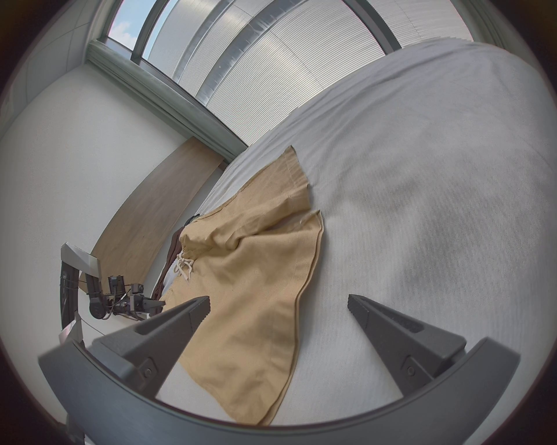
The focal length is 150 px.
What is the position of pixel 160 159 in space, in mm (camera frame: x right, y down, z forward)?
(-991, -533, 1015)

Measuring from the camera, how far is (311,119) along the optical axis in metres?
0.401

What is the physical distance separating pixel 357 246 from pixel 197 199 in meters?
1.283

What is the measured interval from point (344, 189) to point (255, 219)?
0.360 ft

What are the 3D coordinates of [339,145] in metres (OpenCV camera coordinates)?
(0.091, -0.112, 0.196)

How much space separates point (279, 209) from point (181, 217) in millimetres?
1117

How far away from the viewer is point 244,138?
4.182 feet

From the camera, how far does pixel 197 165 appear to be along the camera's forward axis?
1182 millimetres

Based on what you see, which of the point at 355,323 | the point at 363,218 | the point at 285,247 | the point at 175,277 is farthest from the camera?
the point at 175,277

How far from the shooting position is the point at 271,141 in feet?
1.892

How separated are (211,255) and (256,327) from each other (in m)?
0.198

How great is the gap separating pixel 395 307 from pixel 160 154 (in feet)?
5.159

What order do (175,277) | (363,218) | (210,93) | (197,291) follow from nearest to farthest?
(363,218) → (197,291) → (175,277) → (210,93)

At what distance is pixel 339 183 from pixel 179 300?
41.4 centimetres

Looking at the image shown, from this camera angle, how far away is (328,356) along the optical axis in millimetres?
70

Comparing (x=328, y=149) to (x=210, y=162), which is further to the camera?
(x=210, y=162)

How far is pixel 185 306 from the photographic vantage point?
0.233 ft

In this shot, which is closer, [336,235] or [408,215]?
[408,215]

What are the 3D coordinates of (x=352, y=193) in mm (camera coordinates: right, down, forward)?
(70, -28, 132)

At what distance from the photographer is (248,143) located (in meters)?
1.316

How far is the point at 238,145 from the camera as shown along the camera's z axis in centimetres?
125.8

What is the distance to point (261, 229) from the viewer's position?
182mm

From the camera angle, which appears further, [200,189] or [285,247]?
[200,189]
